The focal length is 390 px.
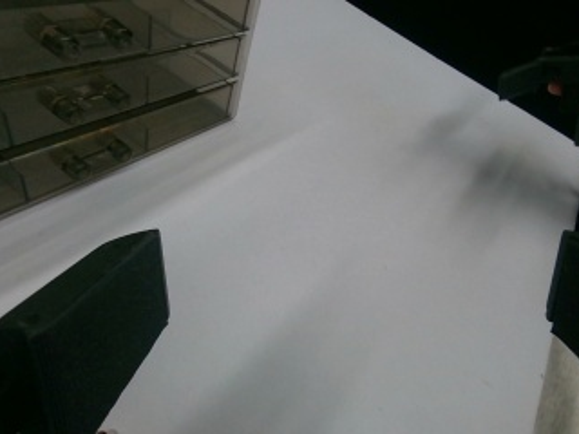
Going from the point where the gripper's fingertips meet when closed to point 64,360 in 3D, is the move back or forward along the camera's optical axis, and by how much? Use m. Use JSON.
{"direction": "back", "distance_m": 0.053}

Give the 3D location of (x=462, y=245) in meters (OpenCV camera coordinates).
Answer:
(0.134, 0.022, 0.293)

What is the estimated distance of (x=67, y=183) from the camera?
0.729 ft

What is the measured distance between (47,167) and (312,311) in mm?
155

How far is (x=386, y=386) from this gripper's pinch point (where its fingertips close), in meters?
0.125

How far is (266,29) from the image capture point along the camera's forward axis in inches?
17.32

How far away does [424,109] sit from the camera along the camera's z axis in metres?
0.429

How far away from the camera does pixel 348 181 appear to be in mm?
304

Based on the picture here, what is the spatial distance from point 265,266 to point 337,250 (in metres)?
0.051

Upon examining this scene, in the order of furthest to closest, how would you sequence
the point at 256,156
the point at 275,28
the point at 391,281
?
1. the point at 275,28
2. the point at 256,156
3. the point at 391,281

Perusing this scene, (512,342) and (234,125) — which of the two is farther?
(234,125)

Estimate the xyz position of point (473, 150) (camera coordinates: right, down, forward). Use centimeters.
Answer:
(19.4, -7.0, 39.9)

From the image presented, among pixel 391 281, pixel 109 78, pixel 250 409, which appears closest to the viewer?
pixel 250 409

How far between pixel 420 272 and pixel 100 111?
215 mm

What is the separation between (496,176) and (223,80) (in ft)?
0.915

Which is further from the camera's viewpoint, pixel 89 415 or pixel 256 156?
pixel 256 156

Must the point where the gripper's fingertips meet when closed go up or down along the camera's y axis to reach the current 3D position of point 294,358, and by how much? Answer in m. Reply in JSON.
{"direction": "down", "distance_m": 0.064}

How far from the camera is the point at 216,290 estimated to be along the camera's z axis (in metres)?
0.212

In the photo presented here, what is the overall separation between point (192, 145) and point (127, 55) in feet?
0.289

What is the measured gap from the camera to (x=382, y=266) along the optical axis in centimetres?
25.6

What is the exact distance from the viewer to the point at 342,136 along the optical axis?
1.130 ft

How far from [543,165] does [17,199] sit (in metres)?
0.482

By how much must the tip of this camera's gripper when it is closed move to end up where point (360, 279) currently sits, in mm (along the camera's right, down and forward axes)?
(26, 32, 132)

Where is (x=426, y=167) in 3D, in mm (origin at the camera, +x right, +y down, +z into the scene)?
(126, -46, 352)

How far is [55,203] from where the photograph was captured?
221 millimetres

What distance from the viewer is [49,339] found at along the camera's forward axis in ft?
0.188
